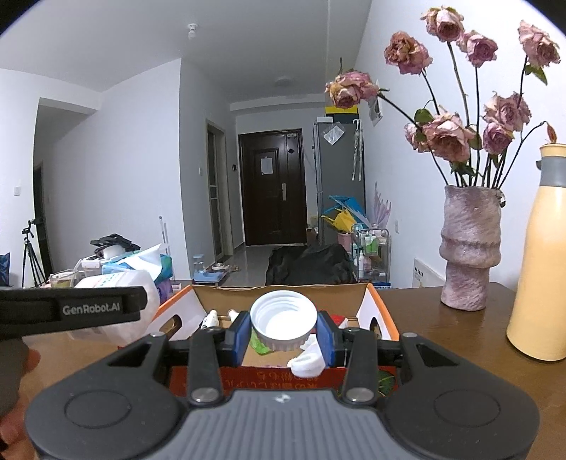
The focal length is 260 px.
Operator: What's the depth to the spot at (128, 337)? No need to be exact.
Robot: 17cm.
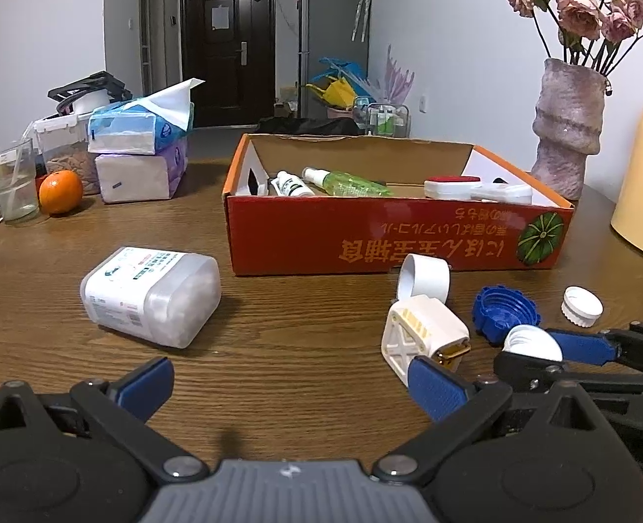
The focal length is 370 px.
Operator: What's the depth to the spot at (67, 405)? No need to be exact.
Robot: 8cm.
